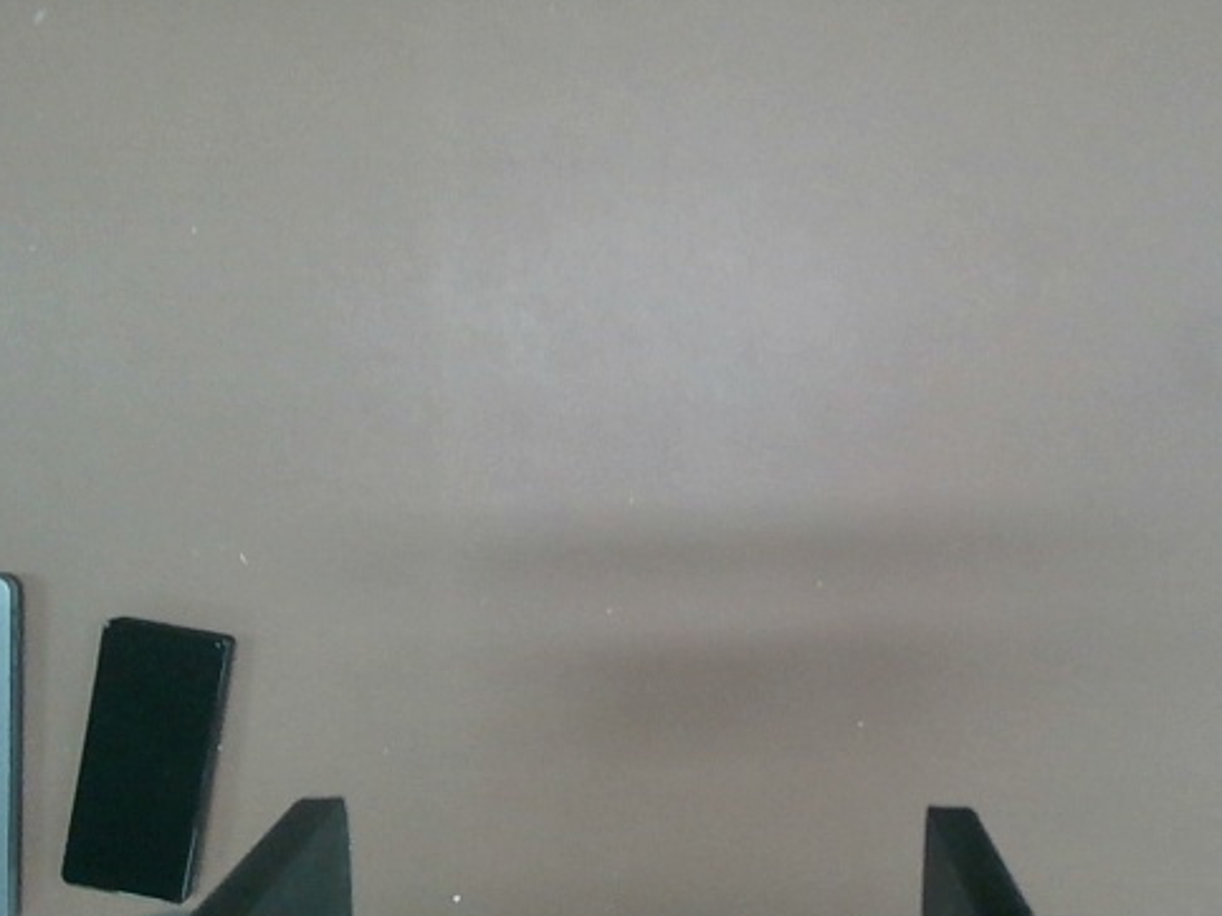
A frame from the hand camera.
how long is the phone
1: 34 millimetres 2: 57 millimetres 3: 158 millimetres 4: 95 millimetres
3
Report the depth value at the phone.
1: 259 millimetres 2: 551 millimetres
2
Before I do anything, I need to know how wide the phone is.
1: 74 millimetres 2: 39 millimetres
1
